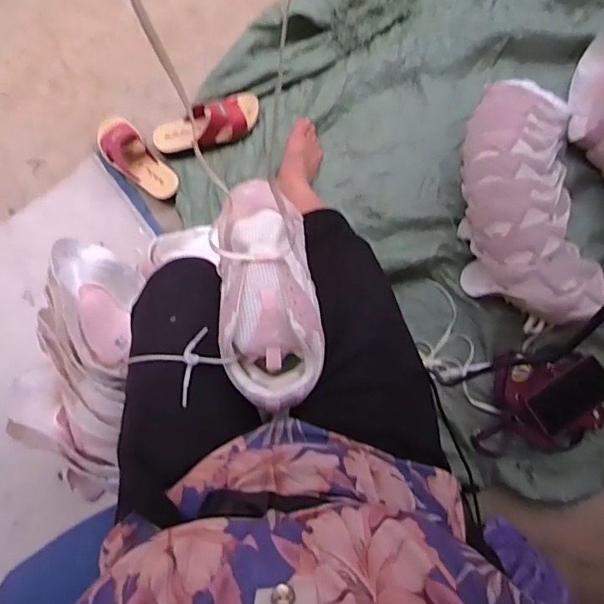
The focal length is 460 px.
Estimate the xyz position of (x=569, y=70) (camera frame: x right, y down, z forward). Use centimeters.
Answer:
(58.1, -50.4, 99.4)

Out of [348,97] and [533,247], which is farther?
[348,97]

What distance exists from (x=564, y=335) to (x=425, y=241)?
0.982 ft

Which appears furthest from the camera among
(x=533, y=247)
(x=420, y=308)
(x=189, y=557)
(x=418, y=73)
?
(x=418, y=73)

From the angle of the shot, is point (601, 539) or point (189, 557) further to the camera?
point (601, 539)

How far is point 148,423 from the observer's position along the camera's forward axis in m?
0.53

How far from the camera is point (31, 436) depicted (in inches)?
24.90

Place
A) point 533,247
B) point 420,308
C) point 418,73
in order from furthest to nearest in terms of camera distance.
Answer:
point 418,73, point 420,308, point 533,247

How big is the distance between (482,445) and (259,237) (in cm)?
58.6

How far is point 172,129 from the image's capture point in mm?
956

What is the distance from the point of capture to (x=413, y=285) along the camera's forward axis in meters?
0.91

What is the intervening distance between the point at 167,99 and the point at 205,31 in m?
0.23

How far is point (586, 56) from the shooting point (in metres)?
0.98

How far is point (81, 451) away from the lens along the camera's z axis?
2.137 feet

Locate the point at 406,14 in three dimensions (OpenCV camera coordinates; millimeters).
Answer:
(235, -645, 1019)

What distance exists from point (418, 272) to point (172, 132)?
580 millimetres

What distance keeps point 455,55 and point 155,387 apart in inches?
36.51

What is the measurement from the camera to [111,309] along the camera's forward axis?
689mm

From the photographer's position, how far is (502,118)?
84.3cm

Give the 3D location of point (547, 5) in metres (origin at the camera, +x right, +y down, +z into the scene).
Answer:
(0.556, -0.673, 1.031)

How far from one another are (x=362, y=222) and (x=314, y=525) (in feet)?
2.27

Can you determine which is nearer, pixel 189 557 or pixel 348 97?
pixel 189 557

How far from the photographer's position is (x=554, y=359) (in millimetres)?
856
